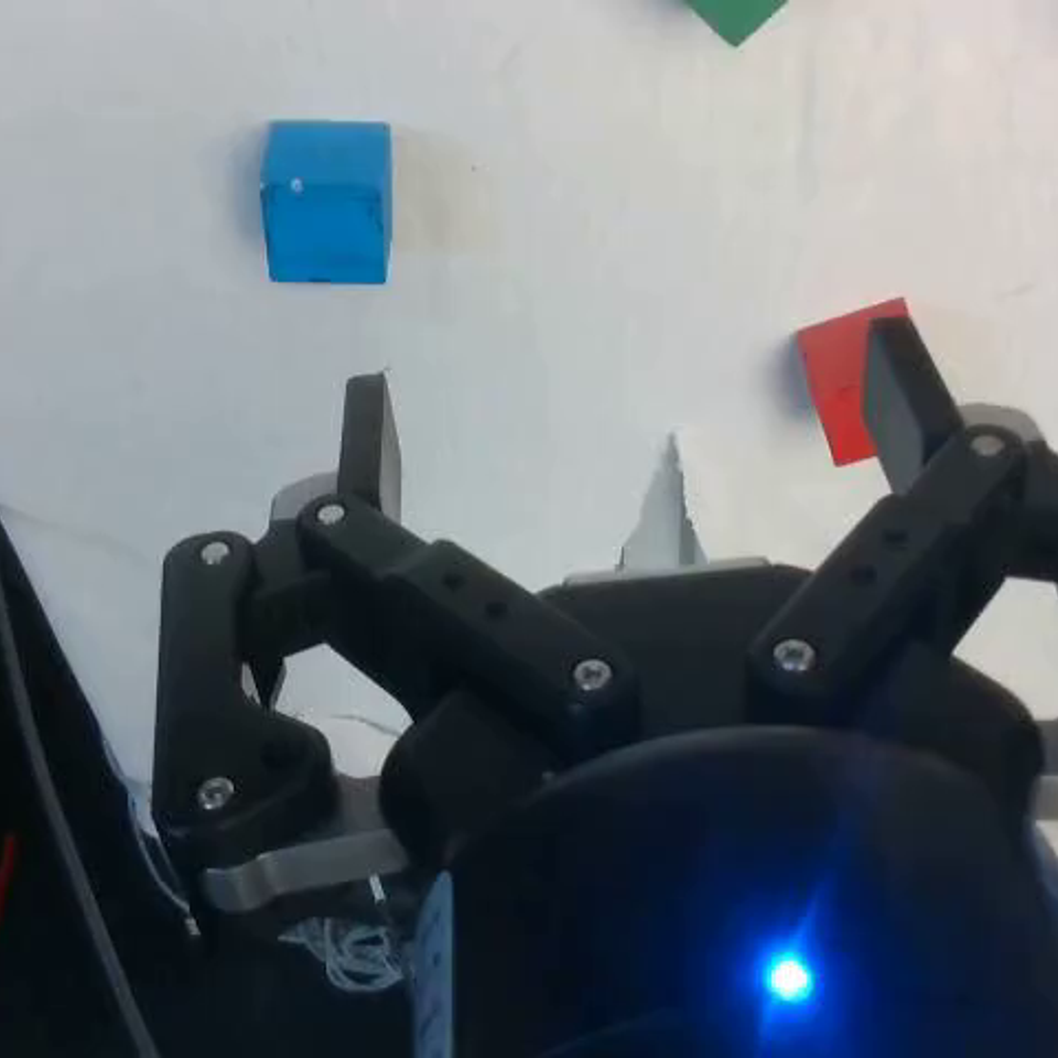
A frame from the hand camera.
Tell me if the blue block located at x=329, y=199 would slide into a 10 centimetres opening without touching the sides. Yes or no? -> Yes.
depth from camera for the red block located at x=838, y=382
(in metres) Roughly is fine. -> 0.62
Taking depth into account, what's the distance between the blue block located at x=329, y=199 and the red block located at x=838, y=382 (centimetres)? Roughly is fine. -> 25
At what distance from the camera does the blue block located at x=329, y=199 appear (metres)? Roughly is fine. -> 0.54
